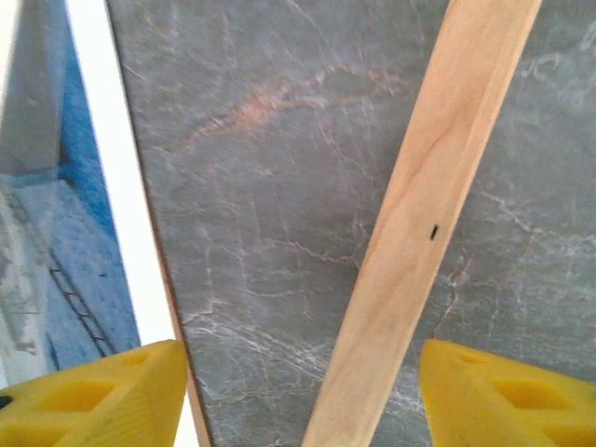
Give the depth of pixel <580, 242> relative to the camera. 9.9 centimeters from the camera.
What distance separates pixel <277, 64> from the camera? Depth: 11.7 centimeters.
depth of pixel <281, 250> The camera is 12.7 centimeters from pixel <281, 250>.
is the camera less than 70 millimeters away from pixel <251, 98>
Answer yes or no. No
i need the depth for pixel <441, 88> I'd say 9.1 centimeters.
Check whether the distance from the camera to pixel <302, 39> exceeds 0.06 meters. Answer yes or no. Yes
